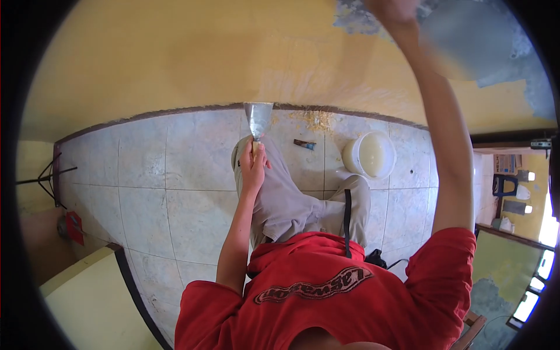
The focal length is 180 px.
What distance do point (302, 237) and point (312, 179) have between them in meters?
0.380

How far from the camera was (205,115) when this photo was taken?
763 mm

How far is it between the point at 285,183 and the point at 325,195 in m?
0.383

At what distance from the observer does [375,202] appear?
90.4 cm

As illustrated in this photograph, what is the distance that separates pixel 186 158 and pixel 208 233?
1.240ft

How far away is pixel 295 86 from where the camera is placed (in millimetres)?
556

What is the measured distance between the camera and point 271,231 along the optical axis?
1.534ft

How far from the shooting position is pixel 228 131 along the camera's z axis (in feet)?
2.565

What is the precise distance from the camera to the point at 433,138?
0.215m

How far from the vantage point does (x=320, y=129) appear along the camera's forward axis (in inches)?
32.42

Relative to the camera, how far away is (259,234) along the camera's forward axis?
49.6 cm

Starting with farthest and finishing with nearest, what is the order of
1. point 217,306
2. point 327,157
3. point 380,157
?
1. point 327,157
2. point 380,157
3. point 217,306

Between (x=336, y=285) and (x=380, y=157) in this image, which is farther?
(x=380, y=157)

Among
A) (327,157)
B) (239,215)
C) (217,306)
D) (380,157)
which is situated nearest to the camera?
(217,306)

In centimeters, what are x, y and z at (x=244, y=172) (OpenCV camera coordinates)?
(-11.2, -1.0, 43.8)

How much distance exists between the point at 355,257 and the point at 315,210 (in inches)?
8.12

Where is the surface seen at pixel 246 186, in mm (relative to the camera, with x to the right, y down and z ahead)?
(-108, 26, 437)

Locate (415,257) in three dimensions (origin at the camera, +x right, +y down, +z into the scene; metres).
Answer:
(0.198, 0.127, 0.210)

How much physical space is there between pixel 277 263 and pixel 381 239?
80.4 centimetres

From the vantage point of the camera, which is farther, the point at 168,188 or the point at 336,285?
the point at 168,188

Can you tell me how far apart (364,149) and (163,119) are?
101.4 cm

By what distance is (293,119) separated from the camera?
2.671ft
